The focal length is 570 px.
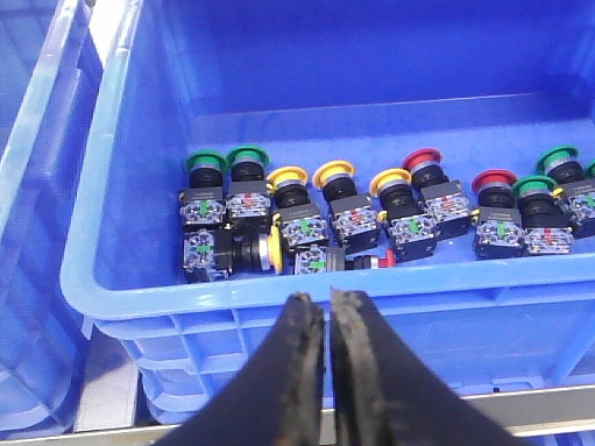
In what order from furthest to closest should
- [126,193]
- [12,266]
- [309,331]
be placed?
[126,193] → [12,266] → [309,331]

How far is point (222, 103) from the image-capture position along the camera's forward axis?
22.33 inches

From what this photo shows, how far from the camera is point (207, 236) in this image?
0.452m

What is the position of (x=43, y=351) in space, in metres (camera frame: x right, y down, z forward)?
(-0.154, 0.078, 0.362)

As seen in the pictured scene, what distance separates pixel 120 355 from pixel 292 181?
189 mm

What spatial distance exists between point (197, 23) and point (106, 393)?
0.306 metres

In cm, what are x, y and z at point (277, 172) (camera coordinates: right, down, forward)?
(-1.7, -4.3, 48.5)

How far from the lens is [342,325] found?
0.341 feet

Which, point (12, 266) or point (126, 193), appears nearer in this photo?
point (12, 266)

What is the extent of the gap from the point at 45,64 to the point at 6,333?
0.175m

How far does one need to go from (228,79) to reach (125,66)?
0.178 m

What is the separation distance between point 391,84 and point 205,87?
0.183 m

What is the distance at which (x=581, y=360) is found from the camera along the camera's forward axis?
0.374m

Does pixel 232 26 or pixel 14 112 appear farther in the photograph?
pixel 14 112

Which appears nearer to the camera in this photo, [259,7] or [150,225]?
[150,225]

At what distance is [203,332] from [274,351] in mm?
202

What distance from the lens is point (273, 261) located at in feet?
1.453

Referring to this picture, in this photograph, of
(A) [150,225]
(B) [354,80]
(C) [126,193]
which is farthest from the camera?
(B) [354,80]

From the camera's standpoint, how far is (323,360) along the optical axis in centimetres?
11.2

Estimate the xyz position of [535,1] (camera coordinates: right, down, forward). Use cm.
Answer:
(21.2, -19.8, 49.7)

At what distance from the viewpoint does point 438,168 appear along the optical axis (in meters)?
0.491

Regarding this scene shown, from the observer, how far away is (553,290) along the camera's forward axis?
0.287m

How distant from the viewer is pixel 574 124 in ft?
1.815
